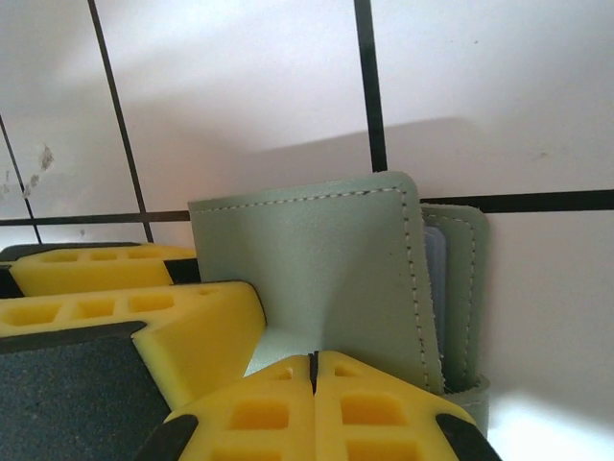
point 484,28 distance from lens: 74 mm.
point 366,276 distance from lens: 83 mm.
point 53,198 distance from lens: 185 mm.
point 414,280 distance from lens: 78 mm.
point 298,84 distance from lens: 98 mm.
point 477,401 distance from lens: 85 mm.
